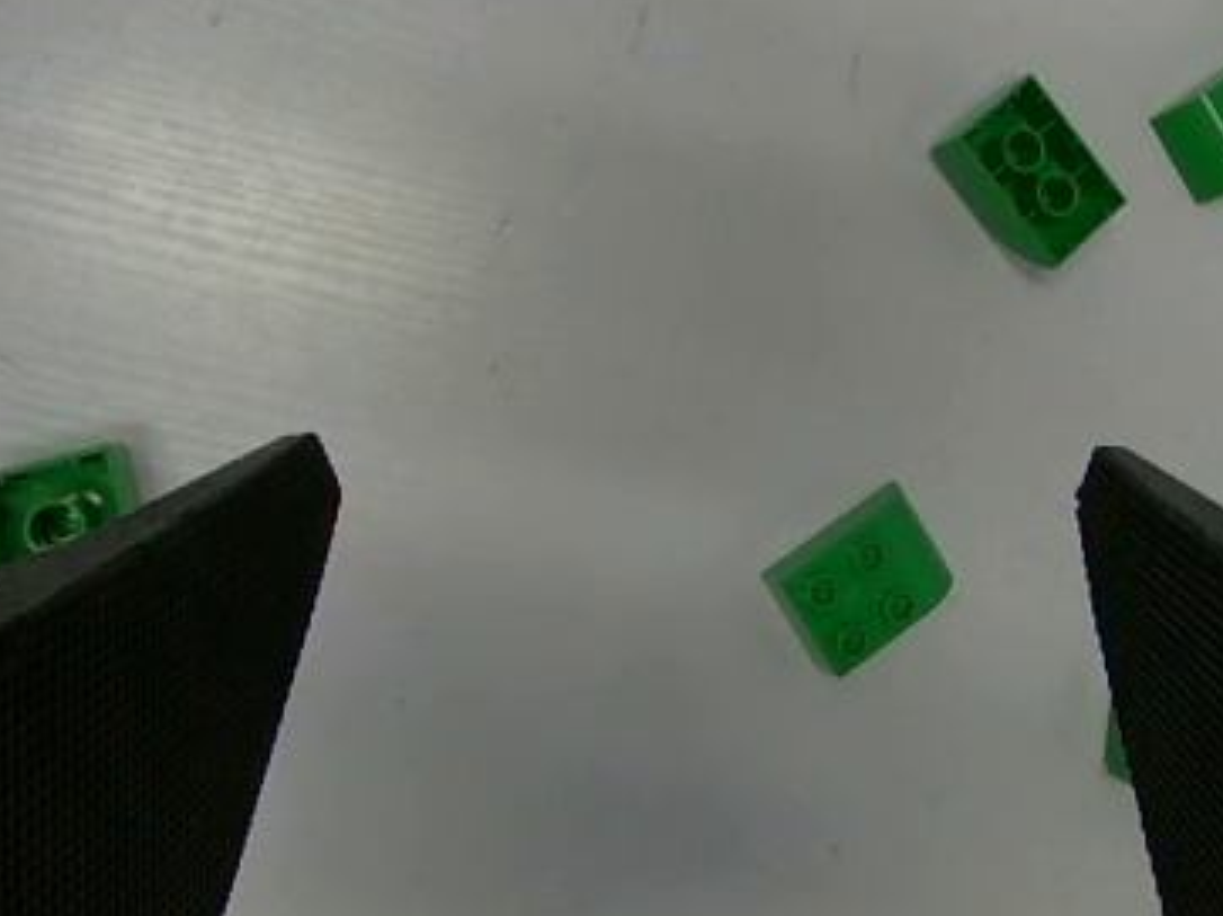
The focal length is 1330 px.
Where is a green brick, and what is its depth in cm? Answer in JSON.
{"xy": [859, 576], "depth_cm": 35.6}
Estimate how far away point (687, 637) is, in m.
0.359
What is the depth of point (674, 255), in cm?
36.5
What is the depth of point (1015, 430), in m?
0.390
